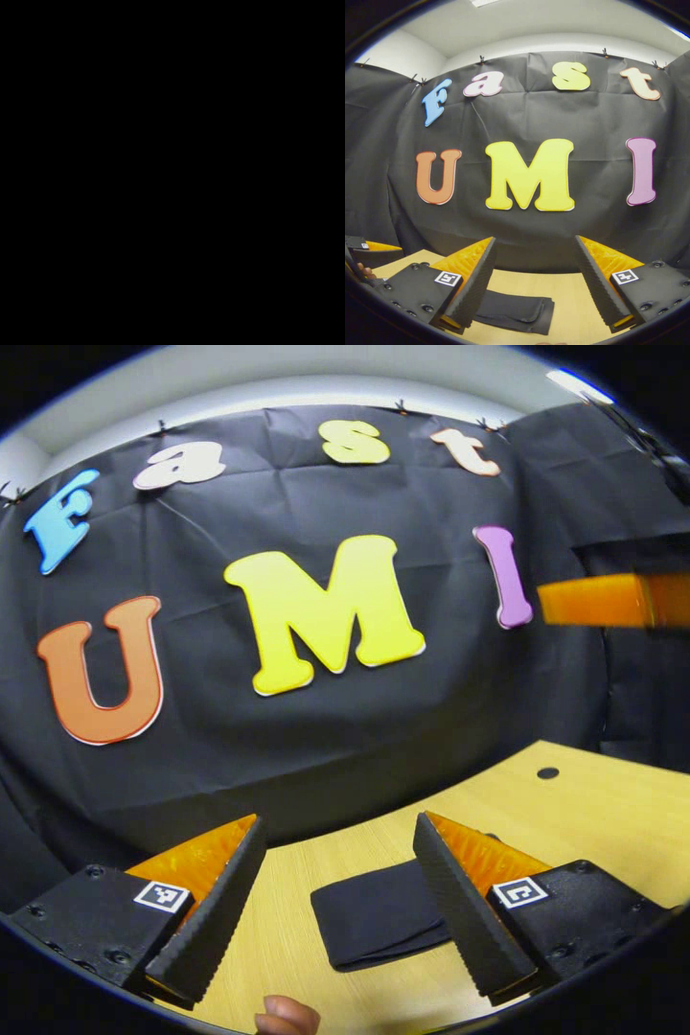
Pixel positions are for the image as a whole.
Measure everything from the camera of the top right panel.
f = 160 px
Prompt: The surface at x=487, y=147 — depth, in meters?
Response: 0.615 meters.

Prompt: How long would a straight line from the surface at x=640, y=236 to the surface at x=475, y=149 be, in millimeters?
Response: 828 millimeters.

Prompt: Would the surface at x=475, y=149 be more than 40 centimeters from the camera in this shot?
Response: Yep.

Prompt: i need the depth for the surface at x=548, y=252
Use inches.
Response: 20.1 inches.

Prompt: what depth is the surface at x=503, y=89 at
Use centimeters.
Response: 63.4 centimeters.

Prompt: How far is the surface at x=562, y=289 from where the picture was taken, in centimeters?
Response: 40.2 centimeters.

